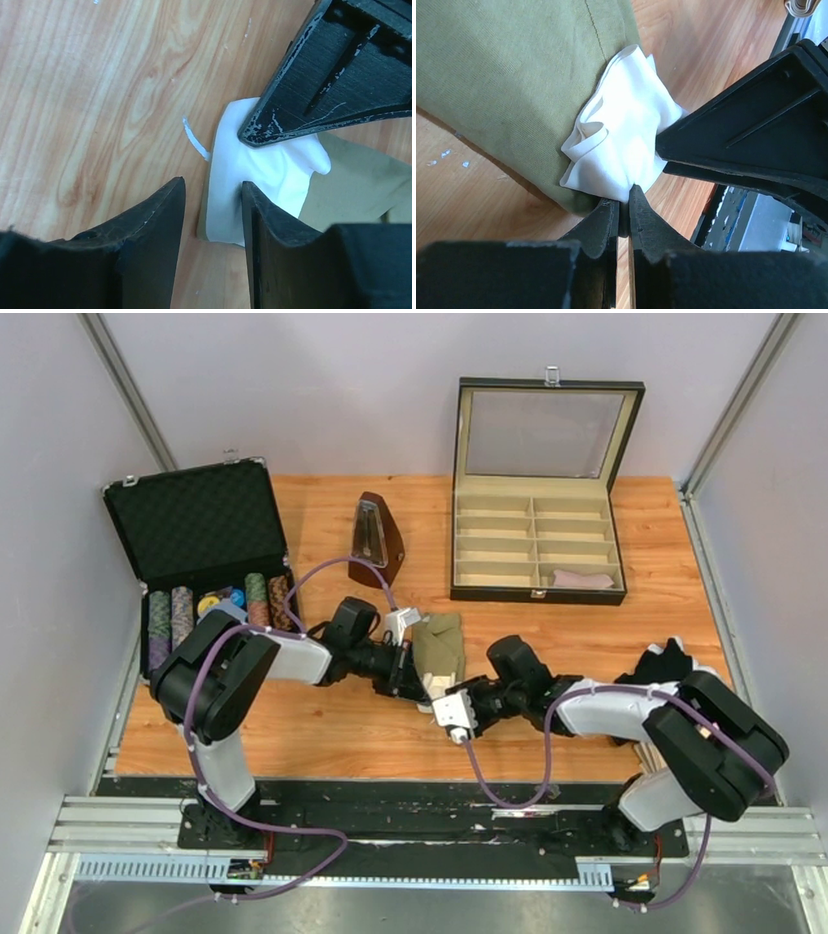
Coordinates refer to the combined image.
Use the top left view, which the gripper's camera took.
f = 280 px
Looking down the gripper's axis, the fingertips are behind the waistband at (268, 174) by 0.4 inches.
